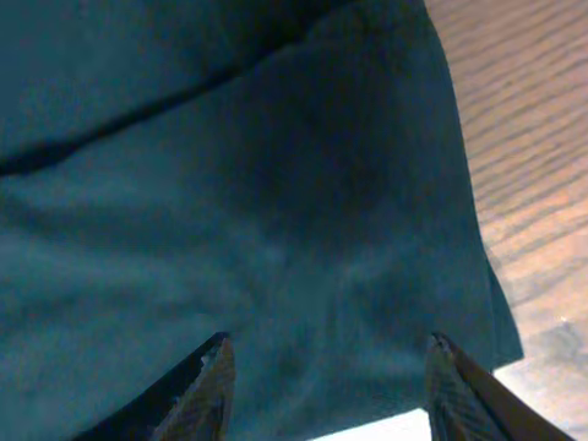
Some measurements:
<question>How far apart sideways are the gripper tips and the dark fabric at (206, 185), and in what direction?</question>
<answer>4.4 cm to the left.</answer>
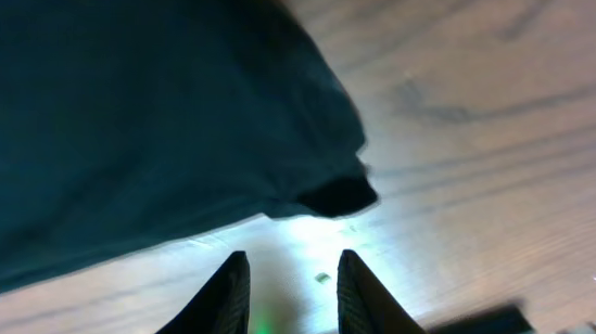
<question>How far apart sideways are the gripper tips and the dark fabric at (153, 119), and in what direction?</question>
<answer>6.2 cm to the left.</answer>
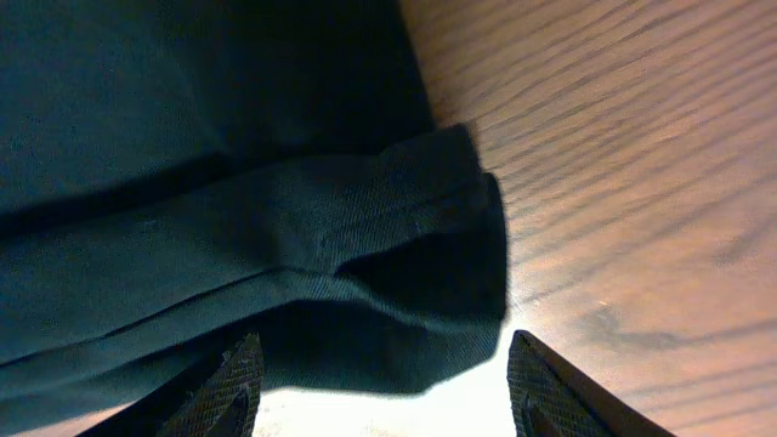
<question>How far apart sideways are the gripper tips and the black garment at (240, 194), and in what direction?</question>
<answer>3.9 cm to the left.</answer>
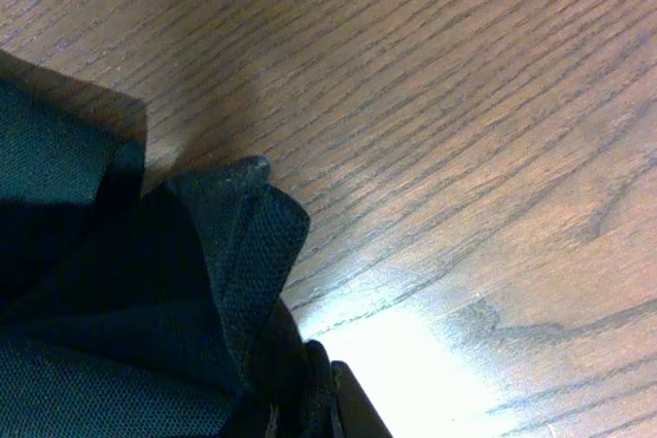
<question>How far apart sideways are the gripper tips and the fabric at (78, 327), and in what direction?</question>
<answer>7.3 cm to the left.</answer>
